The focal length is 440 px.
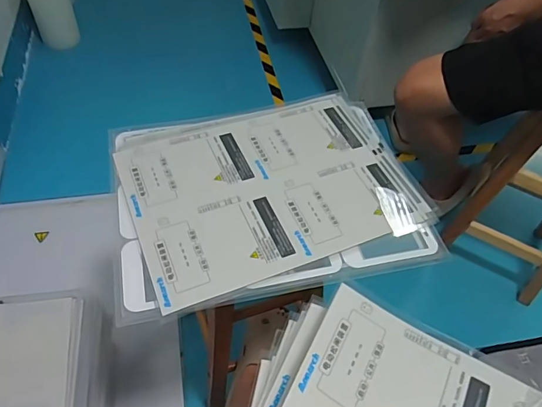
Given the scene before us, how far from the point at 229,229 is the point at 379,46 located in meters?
1.035

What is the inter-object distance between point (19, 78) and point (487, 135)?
6.006 feet

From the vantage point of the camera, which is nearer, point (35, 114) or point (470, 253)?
point (470, 253)

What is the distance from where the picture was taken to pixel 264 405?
45.1cm

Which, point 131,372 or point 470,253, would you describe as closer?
point 131,372

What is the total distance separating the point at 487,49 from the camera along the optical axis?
2.695 ft

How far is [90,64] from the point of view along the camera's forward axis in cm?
207.4

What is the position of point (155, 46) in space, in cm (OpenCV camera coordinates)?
(-58.0, -78.9, 219.8)

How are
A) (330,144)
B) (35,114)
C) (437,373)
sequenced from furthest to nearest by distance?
1. (35,114)
2. (330,144)
3. (437,373)

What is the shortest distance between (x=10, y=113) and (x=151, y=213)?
53.19 inches

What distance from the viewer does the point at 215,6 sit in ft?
7.079

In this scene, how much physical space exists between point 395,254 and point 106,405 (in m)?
0.659

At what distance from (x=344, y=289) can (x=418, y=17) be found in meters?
1.134

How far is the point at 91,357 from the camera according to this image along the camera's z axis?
0.851 m

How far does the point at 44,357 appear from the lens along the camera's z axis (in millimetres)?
882

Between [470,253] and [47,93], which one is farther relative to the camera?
[47,93]

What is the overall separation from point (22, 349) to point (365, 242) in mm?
715

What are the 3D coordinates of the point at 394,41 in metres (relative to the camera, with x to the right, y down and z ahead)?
(0.388, -0.508, 1.378)

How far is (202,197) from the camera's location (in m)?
0.615

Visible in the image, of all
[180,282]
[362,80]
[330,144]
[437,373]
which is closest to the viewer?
[437,373]

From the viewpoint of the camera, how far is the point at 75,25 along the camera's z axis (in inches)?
79.06

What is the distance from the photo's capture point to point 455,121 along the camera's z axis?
37.12 inches

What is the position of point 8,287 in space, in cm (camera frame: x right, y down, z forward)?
(-76.7, 24.5, 127.8)
